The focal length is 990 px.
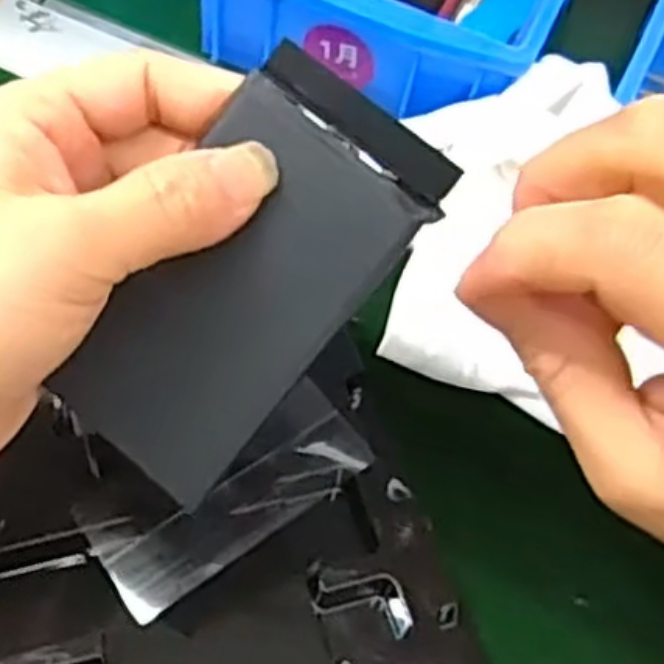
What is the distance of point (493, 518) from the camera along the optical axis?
309 mm

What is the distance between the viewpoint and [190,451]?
0.24m

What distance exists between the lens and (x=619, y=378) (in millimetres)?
221

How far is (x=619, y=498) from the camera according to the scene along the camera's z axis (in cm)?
21.8

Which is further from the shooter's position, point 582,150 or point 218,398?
point 218,398

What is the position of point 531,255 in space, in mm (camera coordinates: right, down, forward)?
(39, -15, 197)

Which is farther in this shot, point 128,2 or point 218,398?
point 128,2

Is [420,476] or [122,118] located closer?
[122,118]

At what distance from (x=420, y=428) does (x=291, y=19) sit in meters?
0.16

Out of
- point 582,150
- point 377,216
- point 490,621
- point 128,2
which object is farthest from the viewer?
point 128,2

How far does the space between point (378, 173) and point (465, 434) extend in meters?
0.12

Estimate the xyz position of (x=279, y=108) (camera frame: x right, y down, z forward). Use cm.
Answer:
(-1.3, -5.3, 23.2)

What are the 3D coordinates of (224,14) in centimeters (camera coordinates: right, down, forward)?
(-4.1, -12.3, 37.2)

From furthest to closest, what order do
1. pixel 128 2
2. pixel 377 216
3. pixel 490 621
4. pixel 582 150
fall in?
pixel 128 2 → pixel 490 621 → pixel 377 216 → pixel 582 150

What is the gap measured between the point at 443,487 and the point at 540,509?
0.097 ft

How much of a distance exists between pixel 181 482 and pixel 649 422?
0.355 feet

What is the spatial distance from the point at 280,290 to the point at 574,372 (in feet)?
0.23

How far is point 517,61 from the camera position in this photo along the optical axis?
331mm

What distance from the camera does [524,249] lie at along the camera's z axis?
19.8 cm

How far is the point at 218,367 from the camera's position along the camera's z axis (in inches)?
9.44

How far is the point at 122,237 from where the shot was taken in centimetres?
20.6

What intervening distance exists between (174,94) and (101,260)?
0.175 feet

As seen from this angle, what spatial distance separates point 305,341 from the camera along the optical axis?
0.775ft
